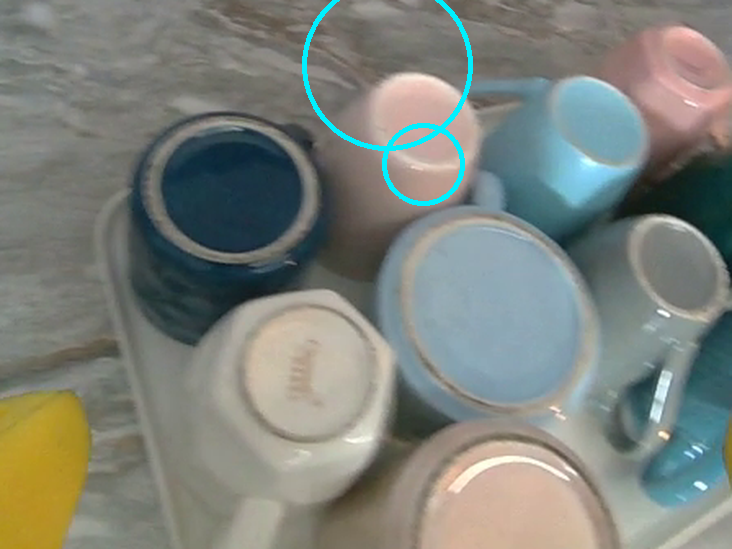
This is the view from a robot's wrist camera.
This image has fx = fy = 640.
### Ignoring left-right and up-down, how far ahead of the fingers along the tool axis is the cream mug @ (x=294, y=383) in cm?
9.3cm

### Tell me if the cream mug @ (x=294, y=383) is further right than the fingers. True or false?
false

